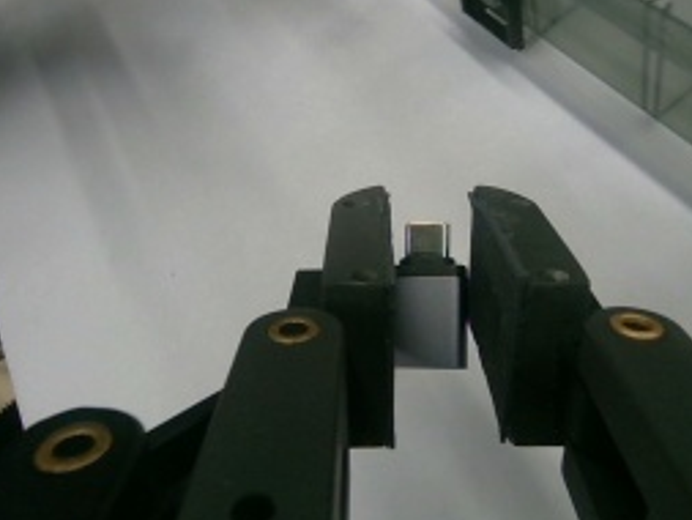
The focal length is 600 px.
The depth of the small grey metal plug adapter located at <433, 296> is 0.09 meters.
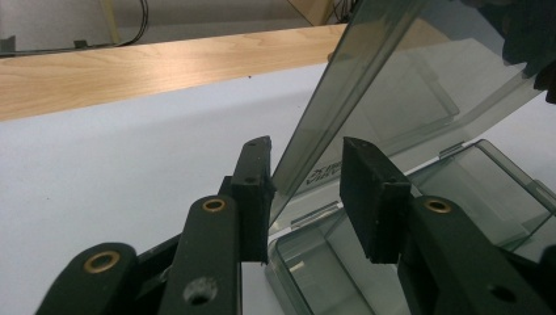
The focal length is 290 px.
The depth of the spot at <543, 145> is 0.30 meters.
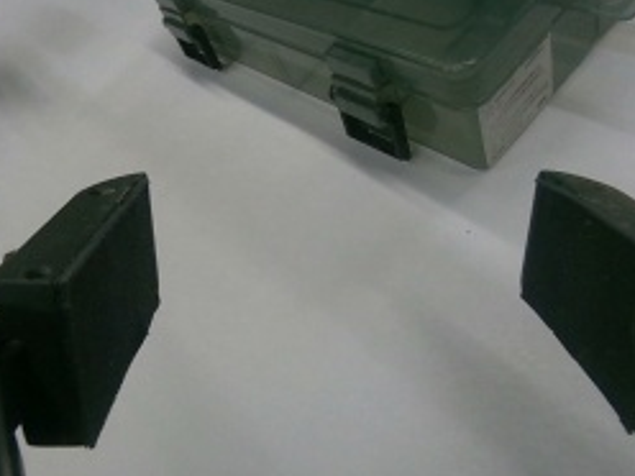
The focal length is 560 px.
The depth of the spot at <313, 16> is 0.18 meters.
